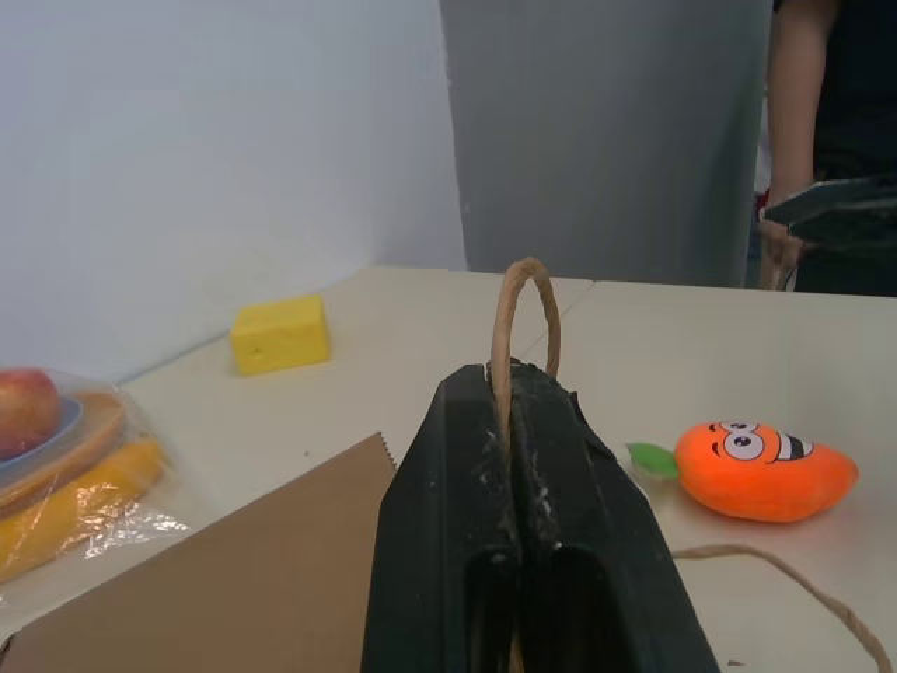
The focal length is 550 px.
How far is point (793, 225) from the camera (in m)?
0.274
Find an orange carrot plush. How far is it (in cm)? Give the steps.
Pixel: (749, 470)
Edges: (726, 514), (756, 423)
Size in pixels = sqrt((756 - 726)^2 + (514 - 423)^2) = 96 px
Real size: about 5.5 cm
Distance from the camera = focal length * real size / size in pixels = 550 * 5.5 / 96 = 31.5 cm
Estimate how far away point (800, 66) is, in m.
0.807
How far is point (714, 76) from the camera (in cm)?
85.7
